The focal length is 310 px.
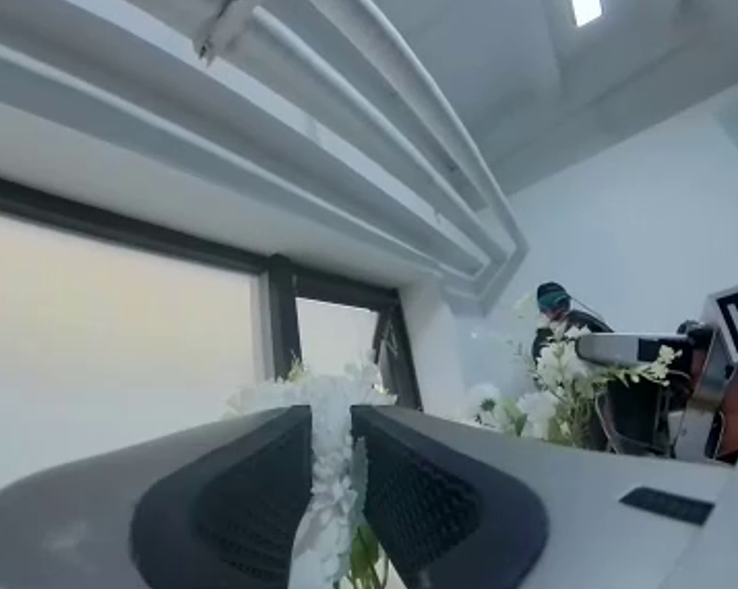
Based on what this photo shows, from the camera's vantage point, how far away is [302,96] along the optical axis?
0.708 m

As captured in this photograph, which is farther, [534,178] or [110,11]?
[534,178]

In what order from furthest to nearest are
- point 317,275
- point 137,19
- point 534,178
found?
point 534,178 → point 317,275 → point 137,19

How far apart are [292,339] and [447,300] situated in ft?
3.357

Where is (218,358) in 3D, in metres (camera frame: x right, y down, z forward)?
(-0.478, 0.217, 0.929)

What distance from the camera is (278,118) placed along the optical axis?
2.579 ft

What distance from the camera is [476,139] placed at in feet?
8.946

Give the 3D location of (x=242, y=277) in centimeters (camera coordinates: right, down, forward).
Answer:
(-46.7, -5.6, 109.8)

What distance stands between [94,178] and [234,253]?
534 mm

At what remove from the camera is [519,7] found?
1.517 m

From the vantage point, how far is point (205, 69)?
1.868 ft

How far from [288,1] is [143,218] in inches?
27.21

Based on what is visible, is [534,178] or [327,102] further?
[534,178]

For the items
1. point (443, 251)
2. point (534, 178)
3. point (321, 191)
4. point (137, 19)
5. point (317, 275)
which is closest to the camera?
point (137, 19)

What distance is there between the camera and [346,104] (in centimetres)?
77.9

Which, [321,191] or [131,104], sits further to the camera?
[321,191]

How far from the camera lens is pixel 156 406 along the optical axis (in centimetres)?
72.2

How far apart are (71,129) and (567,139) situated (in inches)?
120.27

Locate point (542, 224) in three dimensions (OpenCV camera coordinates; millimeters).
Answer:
(1389, -525, 2332)

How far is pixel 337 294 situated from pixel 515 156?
2.143 m

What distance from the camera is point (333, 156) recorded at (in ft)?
3.277

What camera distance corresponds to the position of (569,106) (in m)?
2.219

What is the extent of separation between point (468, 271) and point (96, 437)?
98.76 inches
